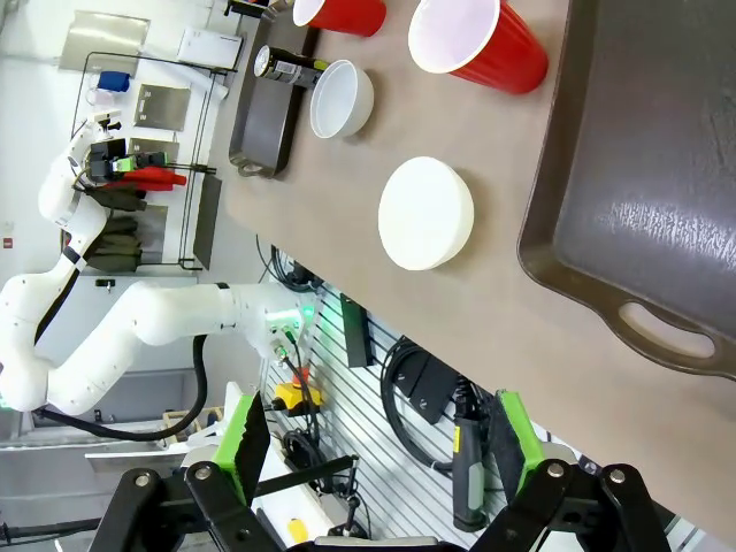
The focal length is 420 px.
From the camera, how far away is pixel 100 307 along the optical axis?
312.6cm

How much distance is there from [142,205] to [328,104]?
317.5 centimetres

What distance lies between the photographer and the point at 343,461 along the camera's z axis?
2.181ft

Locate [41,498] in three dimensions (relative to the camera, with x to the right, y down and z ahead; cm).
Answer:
(-206.8, 134.9, 179.1)

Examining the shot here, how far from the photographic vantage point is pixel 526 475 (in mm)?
94

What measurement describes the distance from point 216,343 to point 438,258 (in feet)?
10.391

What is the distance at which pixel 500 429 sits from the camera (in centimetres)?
12.3

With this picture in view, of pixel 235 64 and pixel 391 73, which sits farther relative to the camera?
pixel 235 64

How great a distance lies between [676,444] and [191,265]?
3.902 m

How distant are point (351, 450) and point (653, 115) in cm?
77.9

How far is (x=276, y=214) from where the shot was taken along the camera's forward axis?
2.484 feet

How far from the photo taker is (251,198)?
0.859 m

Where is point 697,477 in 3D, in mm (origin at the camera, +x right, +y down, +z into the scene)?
(255, 150, 226)

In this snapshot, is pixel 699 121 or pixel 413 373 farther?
pixel 413 373

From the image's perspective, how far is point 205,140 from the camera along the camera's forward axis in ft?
9.544

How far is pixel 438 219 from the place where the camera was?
38.3cm

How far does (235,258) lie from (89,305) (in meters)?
1.565

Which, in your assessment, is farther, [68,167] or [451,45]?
[68,167]

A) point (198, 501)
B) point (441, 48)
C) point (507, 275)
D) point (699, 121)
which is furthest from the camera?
point (507, 275)

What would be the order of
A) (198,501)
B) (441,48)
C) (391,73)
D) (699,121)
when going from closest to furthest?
(198,501)
(699,121)
(441,48)
(391,73)

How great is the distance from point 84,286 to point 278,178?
3.188 metres

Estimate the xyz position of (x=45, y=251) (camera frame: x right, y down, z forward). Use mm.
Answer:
(-2501, -262, 2536)

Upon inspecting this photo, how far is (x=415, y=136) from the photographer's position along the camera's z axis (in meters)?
0.472
